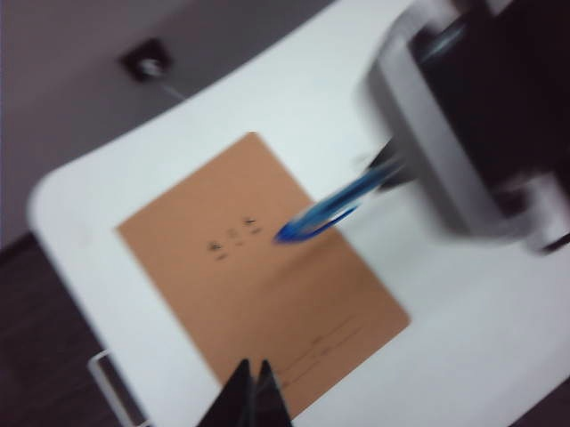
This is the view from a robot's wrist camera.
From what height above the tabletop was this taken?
Around 40.0 cm
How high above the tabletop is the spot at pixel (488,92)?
Around 29.0 cm
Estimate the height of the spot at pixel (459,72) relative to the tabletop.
Around 29.3 cm
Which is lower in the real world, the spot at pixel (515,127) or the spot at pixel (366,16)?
The spot at pixel (366,16)
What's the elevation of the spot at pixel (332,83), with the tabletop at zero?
Around 0.0 cm
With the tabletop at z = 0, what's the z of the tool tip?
Around 29.9 cm
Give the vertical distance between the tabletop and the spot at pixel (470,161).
Around 28.8 cm
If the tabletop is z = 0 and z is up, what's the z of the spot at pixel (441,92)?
Around 29.4 cm
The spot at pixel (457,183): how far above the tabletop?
Around 28.1 cm
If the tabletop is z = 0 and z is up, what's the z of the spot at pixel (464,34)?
Around 29.4 cm
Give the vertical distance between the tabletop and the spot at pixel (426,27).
Around 29.8 cm
